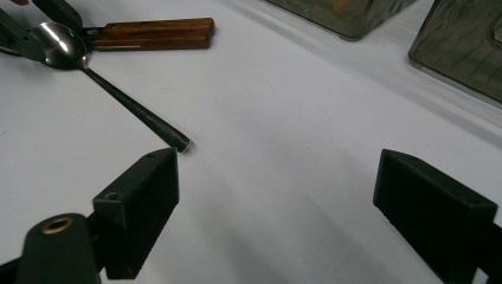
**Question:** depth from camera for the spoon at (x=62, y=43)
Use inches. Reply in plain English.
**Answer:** The camera sees the spoon at (x=62, y=43) at a depth of 8.0in.

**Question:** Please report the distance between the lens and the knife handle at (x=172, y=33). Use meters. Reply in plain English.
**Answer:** The range from the camera to the knife handle at (x=172, y=33) is 0.209m.

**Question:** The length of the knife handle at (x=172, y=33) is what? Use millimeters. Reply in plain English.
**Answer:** Along its longest axis, the knife handle at (x=172, y=33) measures 99mm.

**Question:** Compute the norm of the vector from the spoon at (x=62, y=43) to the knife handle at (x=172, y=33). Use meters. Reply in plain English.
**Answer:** Straight-line distance, the spoon at (x=62, y=43) to the knife handle at (x=172, y=33): 0.086m.

